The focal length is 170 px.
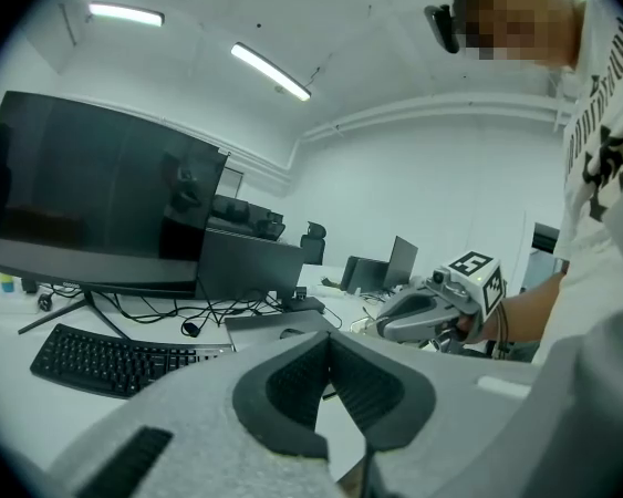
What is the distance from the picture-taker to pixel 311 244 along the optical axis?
1819mm

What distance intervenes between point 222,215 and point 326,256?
168.7 centimetres

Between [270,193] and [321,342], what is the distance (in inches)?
154.86

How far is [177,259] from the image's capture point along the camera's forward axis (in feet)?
1.106

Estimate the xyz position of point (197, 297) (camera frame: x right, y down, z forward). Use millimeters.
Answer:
(-383, 158, 496)

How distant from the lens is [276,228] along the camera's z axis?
2.999m

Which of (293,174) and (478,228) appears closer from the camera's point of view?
(478,228)

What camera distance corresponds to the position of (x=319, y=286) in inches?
39.65

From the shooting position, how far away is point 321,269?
1518 mm

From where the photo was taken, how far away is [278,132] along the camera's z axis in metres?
3.029

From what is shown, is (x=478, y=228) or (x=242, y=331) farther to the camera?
(x=478, y=228)

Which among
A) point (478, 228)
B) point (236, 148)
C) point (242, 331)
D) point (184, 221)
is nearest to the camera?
point (184, 221)

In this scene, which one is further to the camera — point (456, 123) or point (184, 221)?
point (456, 123)

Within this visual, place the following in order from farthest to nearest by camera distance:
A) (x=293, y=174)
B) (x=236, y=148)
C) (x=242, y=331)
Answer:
(x=293, y=174) → (x=236, y=148) → (x=242, y=331)

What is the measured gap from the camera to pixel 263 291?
64.9 centimetres

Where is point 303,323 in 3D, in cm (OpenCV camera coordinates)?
(-3.0, 26.3, 55.8)

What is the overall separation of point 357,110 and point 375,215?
80.25 inches

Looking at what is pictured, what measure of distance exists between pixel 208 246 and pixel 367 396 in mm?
552

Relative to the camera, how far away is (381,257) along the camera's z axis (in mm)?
1940

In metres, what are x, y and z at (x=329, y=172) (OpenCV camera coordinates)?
(0.304, -1.400, 2.861)

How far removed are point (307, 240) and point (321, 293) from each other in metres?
0.896

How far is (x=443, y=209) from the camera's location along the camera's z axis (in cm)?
144.2

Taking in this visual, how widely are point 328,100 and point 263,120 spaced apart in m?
1.295
